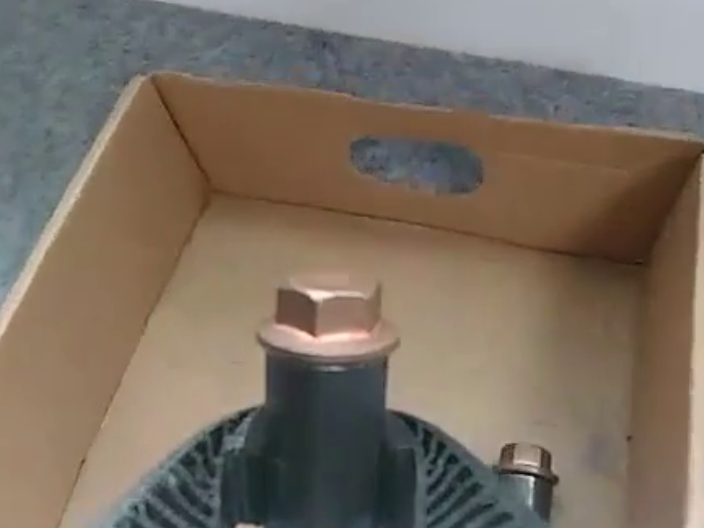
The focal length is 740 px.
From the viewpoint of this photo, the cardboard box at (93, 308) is 9.8 in away.
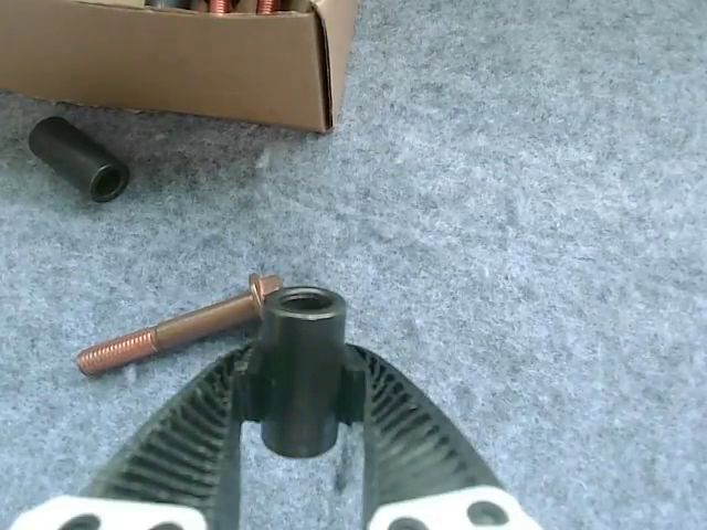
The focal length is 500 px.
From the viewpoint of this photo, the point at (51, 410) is 6.9 in away.
